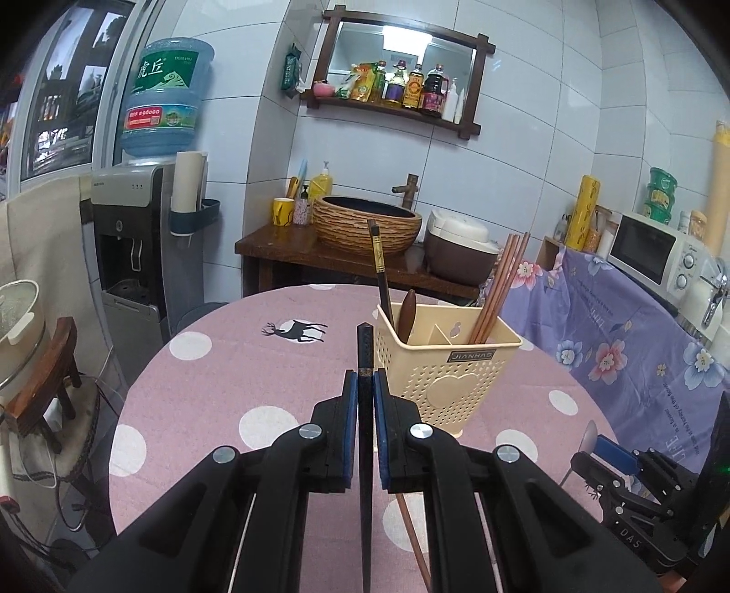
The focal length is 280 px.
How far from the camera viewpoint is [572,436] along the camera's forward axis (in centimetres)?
32.2

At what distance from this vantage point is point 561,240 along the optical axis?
1.081 meters

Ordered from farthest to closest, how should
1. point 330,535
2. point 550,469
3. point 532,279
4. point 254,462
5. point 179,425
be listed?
point 532,279 > point 550,469 > point 179,425 > point 330,535 > point 254,462

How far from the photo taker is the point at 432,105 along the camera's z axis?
33.61 inches

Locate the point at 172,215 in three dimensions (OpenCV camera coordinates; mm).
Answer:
(-525, -245, 600)

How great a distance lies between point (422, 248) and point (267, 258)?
1.969 feet

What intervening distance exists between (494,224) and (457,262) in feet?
1.916

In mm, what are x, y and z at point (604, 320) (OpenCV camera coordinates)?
(833, 50, 713)

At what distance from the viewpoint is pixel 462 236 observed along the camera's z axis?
2.419 feet

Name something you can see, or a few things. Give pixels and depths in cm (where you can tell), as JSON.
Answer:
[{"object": "cream plastic utensil holder", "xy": [450, 361], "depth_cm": 22.8}, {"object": "dark chopstick", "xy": [365, 347], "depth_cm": 12.1}, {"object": "water dispenser", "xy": [132, 237]}, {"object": "brown wooden handle", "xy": [406, 315], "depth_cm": 26.1}, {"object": "woven basin", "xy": [361, 224]}]

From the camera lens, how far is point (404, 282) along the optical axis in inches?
32.39

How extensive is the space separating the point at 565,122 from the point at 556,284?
2.888ft

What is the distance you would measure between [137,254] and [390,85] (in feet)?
3.546

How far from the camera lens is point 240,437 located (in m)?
0.259

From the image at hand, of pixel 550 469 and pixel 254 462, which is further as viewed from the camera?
pixel 550 469

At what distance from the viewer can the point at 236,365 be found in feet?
1.165

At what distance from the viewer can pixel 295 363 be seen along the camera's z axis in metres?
0.386

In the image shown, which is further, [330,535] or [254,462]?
[330,535]
